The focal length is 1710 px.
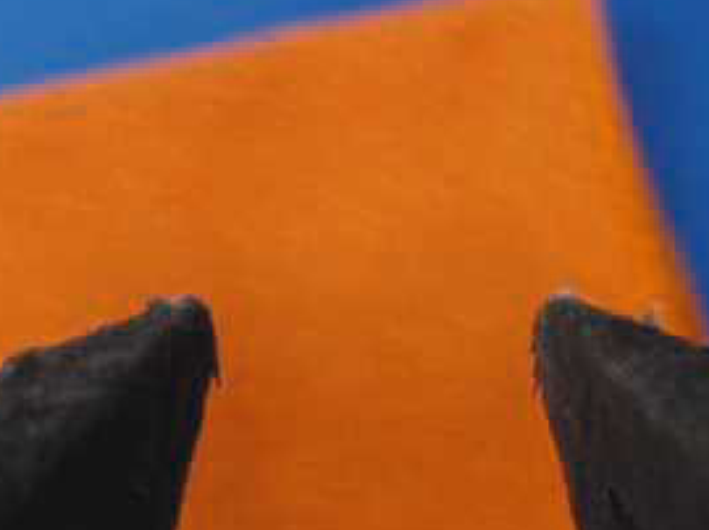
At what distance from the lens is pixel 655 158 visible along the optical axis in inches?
14.03

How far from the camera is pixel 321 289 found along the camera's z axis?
333 mm

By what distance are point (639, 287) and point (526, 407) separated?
34 mm

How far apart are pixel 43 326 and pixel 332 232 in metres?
0.06

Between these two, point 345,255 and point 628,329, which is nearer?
point 628,329

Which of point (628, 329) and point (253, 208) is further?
point (253, 208)

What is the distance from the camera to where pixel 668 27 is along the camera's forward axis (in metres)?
0.38

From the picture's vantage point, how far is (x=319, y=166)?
347 millimetres

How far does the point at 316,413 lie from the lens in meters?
0.32

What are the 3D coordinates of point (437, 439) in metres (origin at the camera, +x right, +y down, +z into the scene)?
(0.015, 0.032, 0.317)

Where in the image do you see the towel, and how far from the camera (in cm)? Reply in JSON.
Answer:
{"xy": [329, 174], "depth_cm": 34.5}

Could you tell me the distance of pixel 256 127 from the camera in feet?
1.15

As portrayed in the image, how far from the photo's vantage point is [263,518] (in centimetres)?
31.1

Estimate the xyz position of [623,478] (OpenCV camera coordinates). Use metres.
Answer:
(0.020, 0.016, 0.126)

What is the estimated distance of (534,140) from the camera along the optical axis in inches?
13.64

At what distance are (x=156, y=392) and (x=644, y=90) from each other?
0.25 m

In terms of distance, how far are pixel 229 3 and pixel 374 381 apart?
0.11 metres
